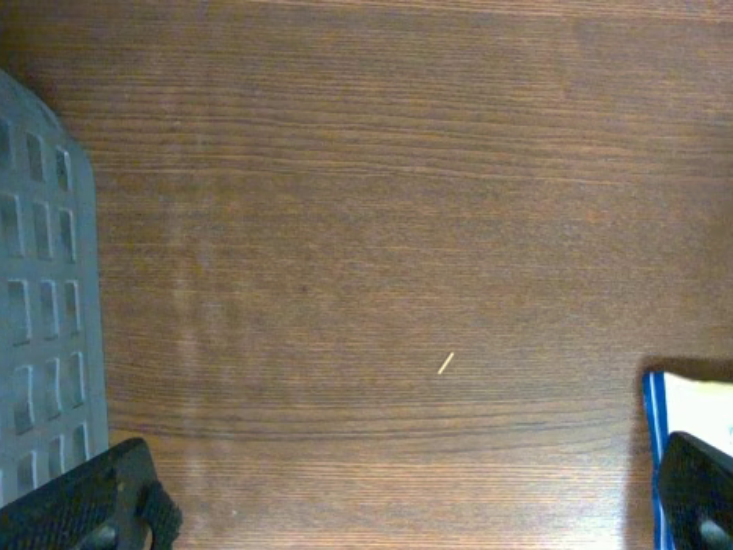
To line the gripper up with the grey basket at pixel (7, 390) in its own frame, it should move 17.4 cm left and 6.4 cm down.
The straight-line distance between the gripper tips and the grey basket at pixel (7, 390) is 21.2 cm.
